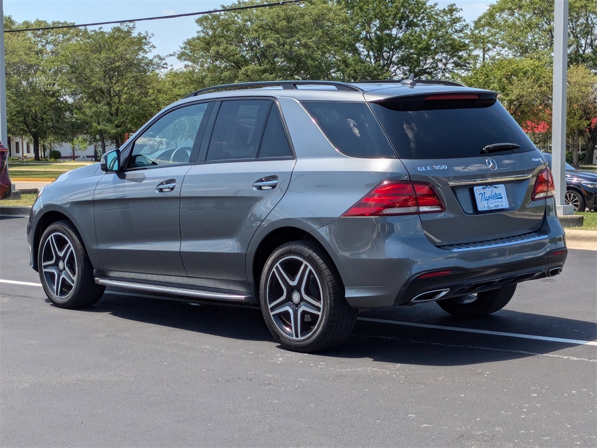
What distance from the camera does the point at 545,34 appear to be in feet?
231

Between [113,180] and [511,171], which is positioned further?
[113,180]

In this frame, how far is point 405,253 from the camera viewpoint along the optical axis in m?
4.93

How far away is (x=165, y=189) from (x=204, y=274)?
0.77 m

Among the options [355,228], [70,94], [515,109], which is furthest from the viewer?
[70,94]

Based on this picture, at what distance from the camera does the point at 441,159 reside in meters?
5.16

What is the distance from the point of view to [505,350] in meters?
5.52

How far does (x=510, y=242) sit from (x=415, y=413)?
1.65 m

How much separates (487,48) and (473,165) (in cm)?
7209

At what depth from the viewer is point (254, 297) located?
577 centimetres

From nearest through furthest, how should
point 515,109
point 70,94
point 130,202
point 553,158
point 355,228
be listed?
point 355,228 → point 130,202 → point 553,158 → point 515,109 → point 70,94

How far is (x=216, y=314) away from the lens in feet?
23.1

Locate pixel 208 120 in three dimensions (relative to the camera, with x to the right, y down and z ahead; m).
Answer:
(-0.72, -0.83, 6.20)

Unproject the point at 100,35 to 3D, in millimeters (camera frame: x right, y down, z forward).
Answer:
(-14699, -14007, 57781)

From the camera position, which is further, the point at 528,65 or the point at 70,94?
the point at 70,94

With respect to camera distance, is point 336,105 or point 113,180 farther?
point 113,180

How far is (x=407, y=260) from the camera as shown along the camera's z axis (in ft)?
16.1

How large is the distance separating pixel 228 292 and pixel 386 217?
1.55 meters

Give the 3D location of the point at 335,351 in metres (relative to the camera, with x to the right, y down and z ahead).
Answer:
(0.26, 0.91, 5.57)

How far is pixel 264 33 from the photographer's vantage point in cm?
5444

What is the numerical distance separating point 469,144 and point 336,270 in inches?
50.1

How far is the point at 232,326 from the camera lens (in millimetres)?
6500

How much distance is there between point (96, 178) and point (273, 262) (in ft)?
7.36
